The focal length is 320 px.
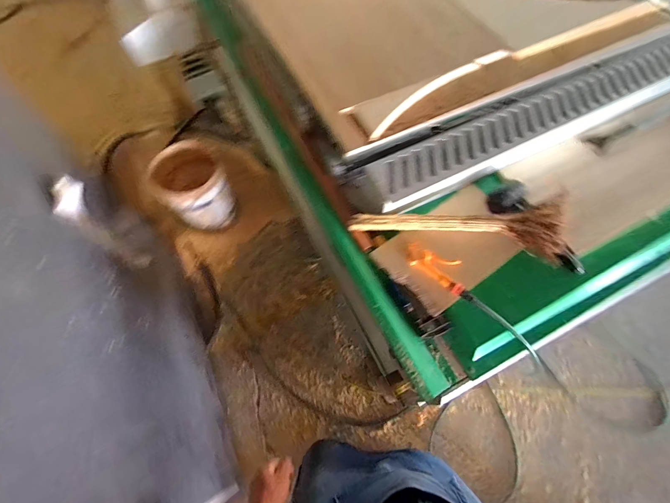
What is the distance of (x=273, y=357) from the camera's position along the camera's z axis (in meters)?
1.436

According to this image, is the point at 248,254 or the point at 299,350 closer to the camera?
the point at 299,350

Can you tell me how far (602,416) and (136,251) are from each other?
5.966ft

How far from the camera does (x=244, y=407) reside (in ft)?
4.458

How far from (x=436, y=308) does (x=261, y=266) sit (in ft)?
3.400

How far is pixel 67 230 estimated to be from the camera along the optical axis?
73.0 cm

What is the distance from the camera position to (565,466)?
1.258 metres

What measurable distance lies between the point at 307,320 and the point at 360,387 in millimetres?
371

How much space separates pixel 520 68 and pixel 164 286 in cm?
139.7

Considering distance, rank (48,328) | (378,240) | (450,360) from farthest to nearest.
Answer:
(378,240) > (450,360) > (48,328)

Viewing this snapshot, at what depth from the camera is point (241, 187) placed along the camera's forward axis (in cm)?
178.3

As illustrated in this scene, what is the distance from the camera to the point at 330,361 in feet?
4.681

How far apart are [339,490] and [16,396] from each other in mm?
501

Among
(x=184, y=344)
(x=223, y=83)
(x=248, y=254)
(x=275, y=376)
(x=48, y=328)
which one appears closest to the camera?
(x=48, y=328)

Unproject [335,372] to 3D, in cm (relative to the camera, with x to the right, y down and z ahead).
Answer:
(0.2, 52.6, 141.0)

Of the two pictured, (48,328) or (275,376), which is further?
(275,376)

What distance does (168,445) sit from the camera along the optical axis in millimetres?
800

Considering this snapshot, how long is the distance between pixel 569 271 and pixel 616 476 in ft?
3.478

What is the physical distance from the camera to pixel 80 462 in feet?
1.758

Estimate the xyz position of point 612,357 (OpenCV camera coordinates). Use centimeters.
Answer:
(122.2, 46.9, 140.3)

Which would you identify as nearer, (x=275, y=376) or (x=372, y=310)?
(x=372, y=310)

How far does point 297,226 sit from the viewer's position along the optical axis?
1.630 m

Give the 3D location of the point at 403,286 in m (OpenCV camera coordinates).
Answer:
(0.168, 0.087, 0.794)
